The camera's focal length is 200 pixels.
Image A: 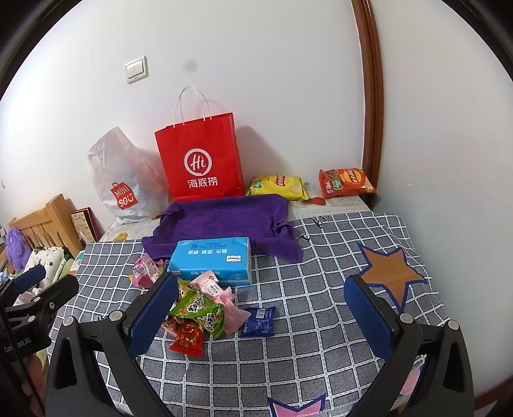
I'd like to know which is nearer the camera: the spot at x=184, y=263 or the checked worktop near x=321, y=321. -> The checked worktop near x=321, y=321.
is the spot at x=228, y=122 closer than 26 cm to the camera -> No.
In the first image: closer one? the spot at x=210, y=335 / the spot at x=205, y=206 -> The spot at x=210, y=335.
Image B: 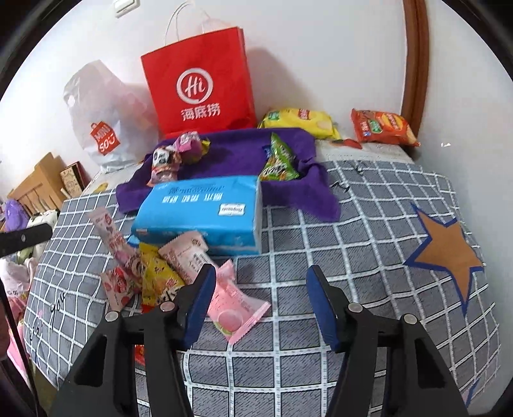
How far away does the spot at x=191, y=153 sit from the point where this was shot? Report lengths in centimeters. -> Approx. 33.0 cm.
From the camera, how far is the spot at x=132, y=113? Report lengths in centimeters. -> Approx. 35.5 cm.
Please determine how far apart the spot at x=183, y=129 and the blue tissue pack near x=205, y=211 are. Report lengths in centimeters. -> Approx. 32.0 cm.
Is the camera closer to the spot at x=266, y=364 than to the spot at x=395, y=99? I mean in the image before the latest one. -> Yes.
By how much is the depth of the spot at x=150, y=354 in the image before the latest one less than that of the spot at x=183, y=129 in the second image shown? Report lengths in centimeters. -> 17.9 cm.
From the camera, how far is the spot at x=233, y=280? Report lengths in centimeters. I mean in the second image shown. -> Approx. 18.7 cm.
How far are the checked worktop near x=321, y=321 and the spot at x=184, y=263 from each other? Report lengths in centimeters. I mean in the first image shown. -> Approx. 25.8 cm.
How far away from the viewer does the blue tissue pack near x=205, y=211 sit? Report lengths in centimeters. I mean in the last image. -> Approx. 20.2 cm.
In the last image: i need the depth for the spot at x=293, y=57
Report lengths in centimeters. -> Approx. 37.1 cm.
